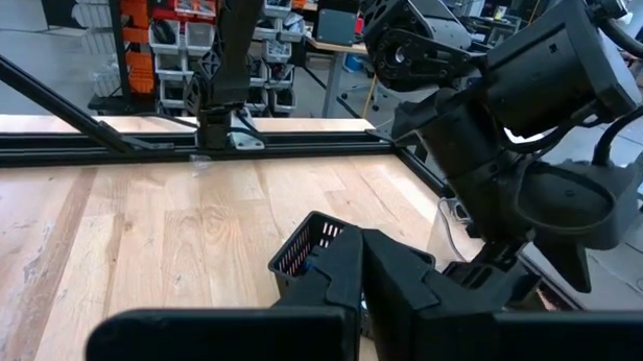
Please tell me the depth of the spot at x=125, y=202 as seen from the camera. 45.2cm
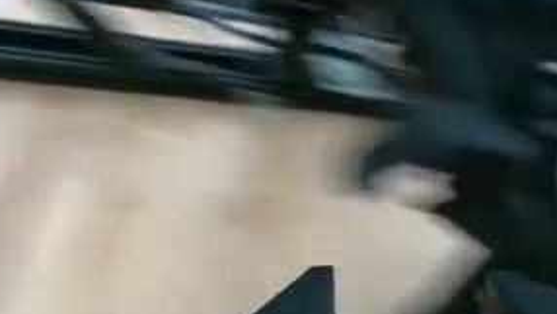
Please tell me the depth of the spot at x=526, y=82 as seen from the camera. 26.9cm
